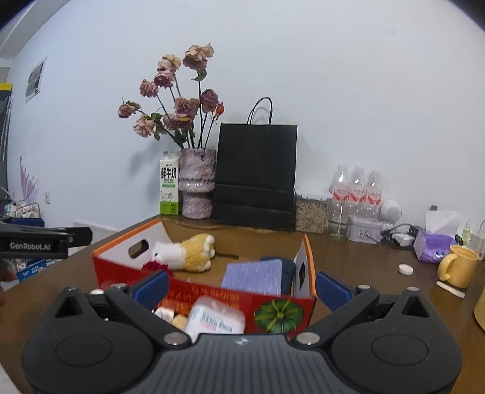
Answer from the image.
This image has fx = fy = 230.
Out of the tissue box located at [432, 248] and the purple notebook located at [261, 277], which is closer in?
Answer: The purple notebook
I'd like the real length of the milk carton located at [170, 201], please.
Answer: 0.232 metres
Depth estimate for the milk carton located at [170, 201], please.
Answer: 0.797 metres
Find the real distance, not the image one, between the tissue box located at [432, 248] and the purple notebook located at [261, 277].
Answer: 0.510 metres
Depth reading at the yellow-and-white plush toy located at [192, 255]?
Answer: 0.393 metres
